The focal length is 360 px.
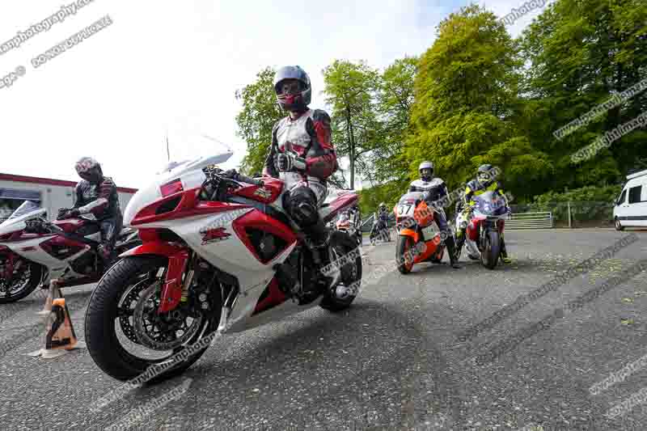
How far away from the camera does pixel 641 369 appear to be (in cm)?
198

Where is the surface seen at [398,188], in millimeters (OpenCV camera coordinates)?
(5586, -1993, 26812)

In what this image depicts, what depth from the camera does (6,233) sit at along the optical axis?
4914 mm

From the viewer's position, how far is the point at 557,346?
2.37m

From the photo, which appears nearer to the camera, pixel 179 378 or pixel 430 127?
pixel 179 378

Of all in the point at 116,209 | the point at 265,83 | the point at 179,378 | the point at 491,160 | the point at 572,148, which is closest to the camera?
the point at 179,378

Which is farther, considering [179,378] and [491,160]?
[491,160]

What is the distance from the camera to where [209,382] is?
2.07m

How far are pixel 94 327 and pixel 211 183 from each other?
100 centimetres

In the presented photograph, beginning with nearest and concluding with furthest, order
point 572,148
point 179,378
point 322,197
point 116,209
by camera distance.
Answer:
point 179,378, point 322,197, point 116,209, point 572,148

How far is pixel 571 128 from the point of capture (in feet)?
71.9

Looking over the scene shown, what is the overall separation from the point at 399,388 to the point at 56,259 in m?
5.23

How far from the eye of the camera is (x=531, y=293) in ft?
13.0

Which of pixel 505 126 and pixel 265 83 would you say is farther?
pixel 265 83

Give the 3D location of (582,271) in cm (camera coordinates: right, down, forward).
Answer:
(370, 80, 512)

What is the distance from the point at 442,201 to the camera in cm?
661

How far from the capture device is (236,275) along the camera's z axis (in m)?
2.30

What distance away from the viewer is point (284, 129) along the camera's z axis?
11.1 feet

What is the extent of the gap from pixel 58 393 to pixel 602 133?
95.5 feet

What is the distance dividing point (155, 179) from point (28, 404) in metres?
1.37

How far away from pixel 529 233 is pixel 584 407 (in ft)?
54.5

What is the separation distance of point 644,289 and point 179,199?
4.77 meters

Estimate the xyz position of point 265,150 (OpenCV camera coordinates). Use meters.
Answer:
(-3.94, -4.46, 24.44)
